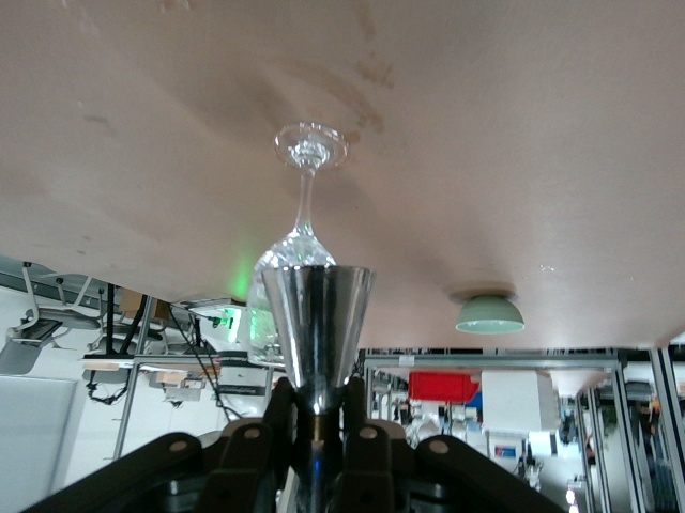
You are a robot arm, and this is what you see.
### Give me the range from the camera to the spot at pixel (565, 60). Report lengths in millimeters. A rough figure will do.
The spot at pixel (565, 60) sits about 273 mm away.

### Relative to the camera, is the spot at pixel (578, 139) nearer than the cup @ (318, 332)?
Nope.

### Need the camera-distance difference: the spot at pixel (379, 84) minus the spot at pixel (265, 446). Report lengths in millimeters. A rough figure will do.
191 mm, approximately.

